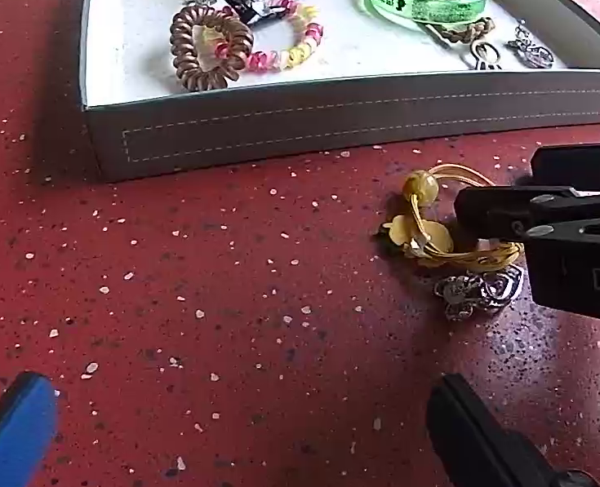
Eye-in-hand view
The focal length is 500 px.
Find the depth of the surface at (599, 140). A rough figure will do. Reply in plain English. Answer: 0.23 m, roughly.
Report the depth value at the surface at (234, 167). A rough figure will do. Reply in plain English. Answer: 0.20 m or so.
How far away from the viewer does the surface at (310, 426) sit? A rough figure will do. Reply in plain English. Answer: About 0.14 m from the camera.
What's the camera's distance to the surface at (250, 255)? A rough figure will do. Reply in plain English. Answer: 0.17 m or so.
